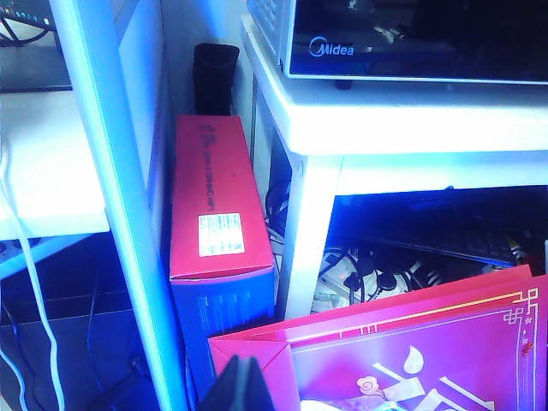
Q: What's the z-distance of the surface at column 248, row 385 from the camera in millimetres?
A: 81
